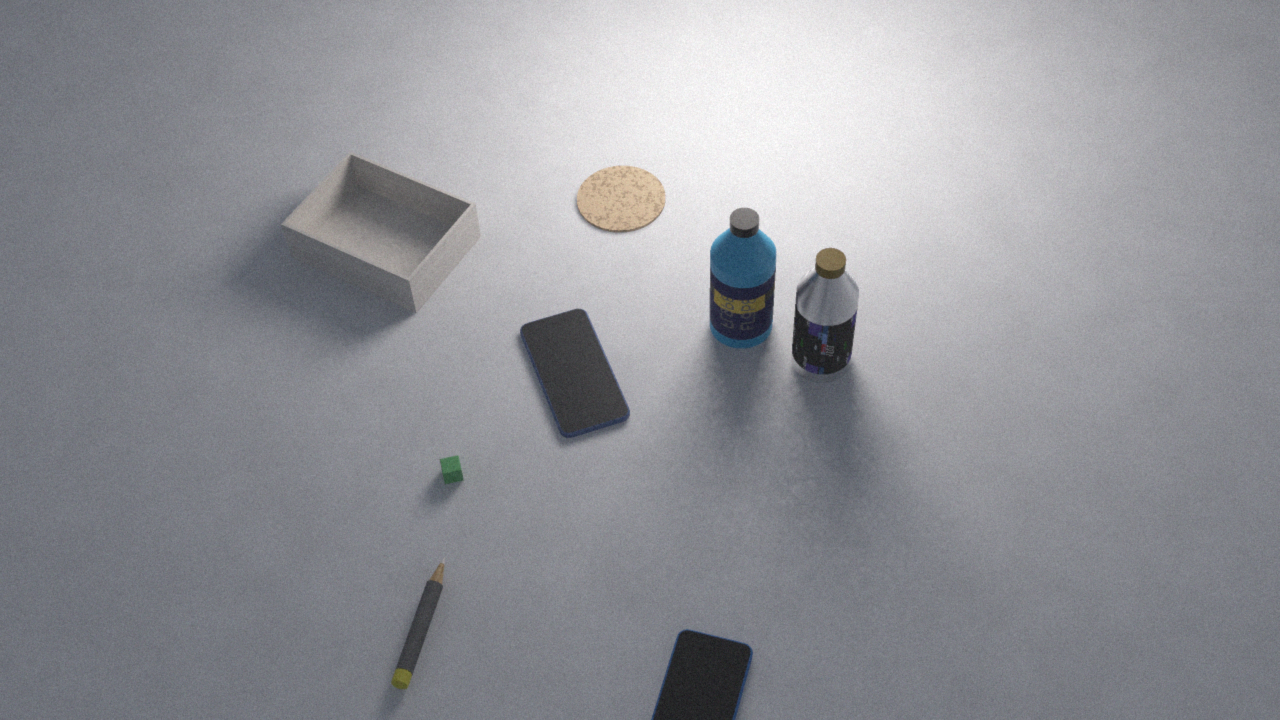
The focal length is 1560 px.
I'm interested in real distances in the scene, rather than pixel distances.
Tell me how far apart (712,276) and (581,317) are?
16.6cm

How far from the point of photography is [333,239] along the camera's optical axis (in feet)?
5.864

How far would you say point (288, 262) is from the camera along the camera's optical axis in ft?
5.814

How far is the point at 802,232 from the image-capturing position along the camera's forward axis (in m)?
1.776

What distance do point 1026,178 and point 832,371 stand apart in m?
0.382

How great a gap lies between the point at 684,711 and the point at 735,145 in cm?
73.3

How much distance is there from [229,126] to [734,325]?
2.305 feet

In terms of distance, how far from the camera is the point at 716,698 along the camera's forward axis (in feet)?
4.662

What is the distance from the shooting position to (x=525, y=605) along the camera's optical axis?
58.85 inches

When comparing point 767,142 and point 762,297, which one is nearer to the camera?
point 762,297

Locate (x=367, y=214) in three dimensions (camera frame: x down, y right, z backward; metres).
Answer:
(-0.169, -0.316, -1.810)

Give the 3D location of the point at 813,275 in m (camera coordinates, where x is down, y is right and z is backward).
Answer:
(-0.084, 0.173, -1.554)

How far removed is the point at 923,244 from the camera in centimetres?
176.0

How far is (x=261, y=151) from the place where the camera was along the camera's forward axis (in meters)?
1.883

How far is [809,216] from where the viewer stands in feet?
5.876

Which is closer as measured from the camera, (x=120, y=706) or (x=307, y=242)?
(x=120, y=706)
